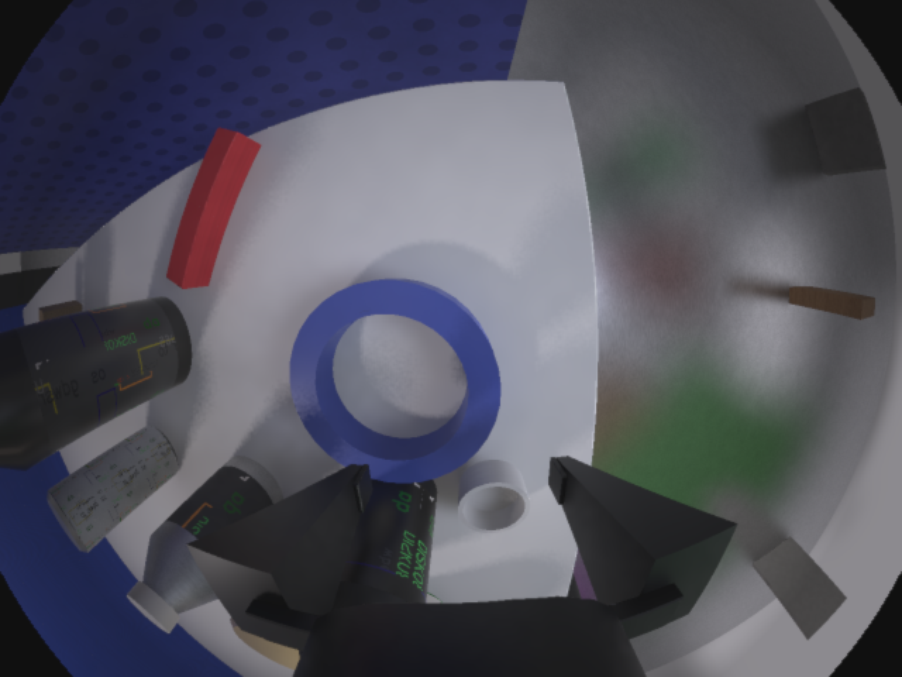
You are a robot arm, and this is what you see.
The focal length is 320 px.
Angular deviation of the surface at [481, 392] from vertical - 90°
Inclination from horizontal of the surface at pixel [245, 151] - 90°
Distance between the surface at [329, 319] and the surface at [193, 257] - 3.9 inches
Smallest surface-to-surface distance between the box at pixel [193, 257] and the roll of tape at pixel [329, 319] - 3.4 inches
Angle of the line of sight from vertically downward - 12°
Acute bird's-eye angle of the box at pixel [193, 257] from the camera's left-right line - 63°
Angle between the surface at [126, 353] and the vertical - 0°
